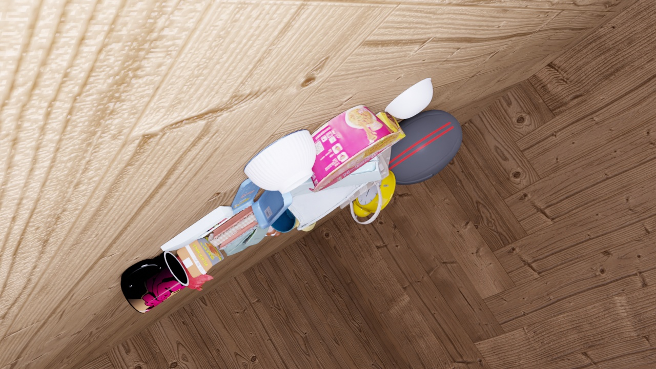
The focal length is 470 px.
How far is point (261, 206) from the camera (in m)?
0.842
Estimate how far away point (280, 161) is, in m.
0.697
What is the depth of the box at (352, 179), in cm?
94.1
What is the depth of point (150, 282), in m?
0.871
